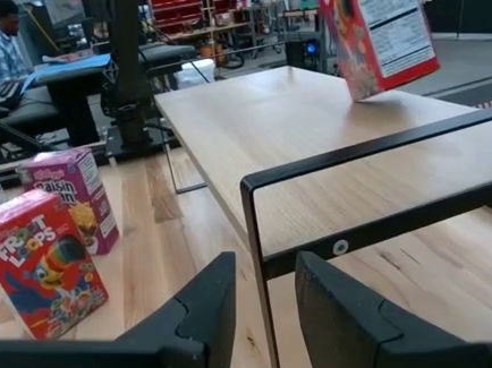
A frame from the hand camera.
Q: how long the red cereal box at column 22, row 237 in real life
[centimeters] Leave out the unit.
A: 12.7
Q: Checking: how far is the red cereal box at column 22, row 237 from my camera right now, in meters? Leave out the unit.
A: 0.293
